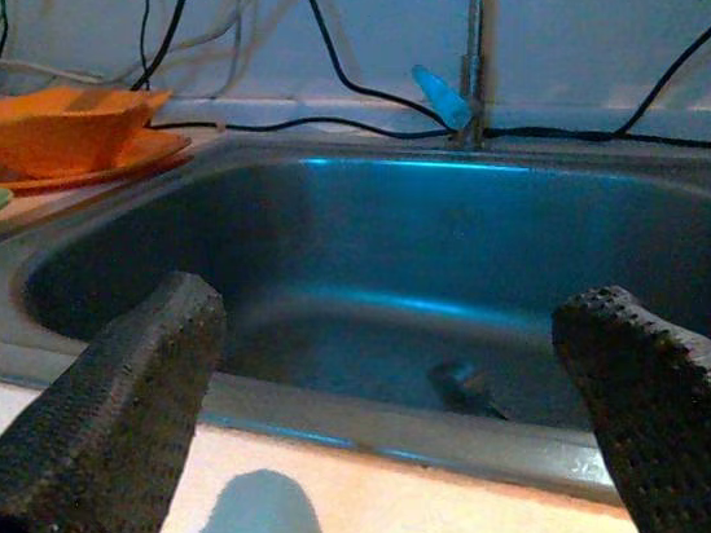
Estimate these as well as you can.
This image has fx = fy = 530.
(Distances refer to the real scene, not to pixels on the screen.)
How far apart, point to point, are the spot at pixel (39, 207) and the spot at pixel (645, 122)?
About 52.2 cm.
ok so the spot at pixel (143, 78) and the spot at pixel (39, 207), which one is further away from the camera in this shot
The spot at pixel (143, 78).
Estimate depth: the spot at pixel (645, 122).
About 48.6 cm.
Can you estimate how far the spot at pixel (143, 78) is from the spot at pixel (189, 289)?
About 59.1 cm.
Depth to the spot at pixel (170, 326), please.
About 7.8 cm.
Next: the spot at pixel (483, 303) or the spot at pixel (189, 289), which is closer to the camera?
The spot at pixel (189, 289).
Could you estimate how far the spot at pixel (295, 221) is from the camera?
About 51.1 cm.
